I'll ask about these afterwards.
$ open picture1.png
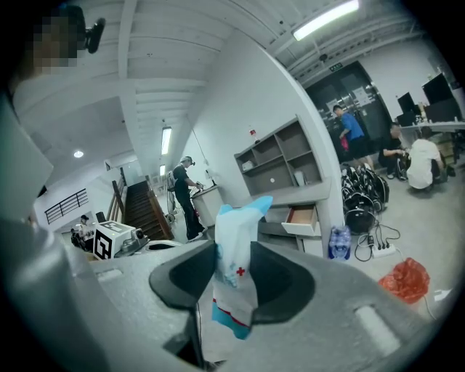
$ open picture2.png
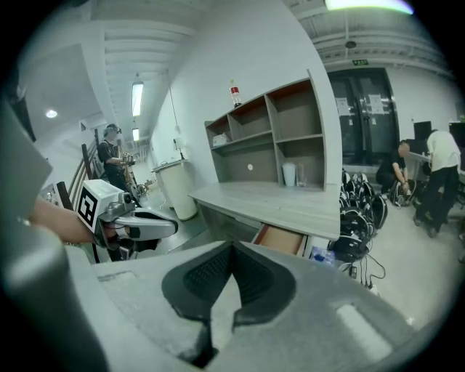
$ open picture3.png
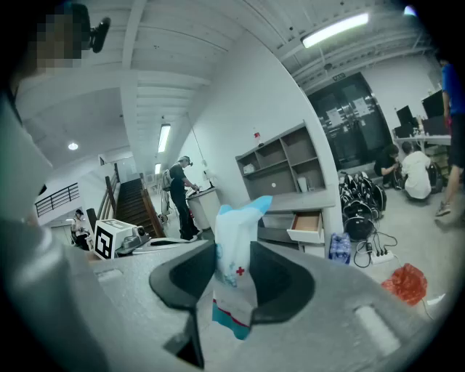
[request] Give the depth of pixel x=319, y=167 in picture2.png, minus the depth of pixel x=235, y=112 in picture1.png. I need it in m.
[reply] -0.74 m
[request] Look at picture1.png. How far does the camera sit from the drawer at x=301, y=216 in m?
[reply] approximately 0.71 m
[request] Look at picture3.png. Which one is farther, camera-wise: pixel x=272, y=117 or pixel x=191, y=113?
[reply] pixel x=191, y=113
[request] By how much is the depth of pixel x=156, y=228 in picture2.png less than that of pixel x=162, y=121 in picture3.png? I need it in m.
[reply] 1.90 m
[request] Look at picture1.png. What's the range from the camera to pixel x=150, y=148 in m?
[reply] approximately 2.66 m
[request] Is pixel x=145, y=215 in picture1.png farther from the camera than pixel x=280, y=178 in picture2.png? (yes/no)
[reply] yes
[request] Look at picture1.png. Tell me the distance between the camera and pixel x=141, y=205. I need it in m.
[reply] approximately 3.08 m
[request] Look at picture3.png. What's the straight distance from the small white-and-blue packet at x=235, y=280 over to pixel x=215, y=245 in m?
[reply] approximately 0.04 m
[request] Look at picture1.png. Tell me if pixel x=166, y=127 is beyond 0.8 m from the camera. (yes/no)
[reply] yes
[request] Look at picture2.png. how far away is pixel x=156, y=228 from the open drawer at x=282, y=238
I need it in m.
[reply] approximately 0.47 m
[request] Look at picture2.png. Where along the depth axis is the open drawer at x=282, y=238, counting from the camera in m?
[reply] approximately 0.43 m
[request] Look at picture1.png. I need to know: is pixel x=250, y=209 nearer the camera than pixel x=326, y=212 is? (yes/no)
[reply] yes
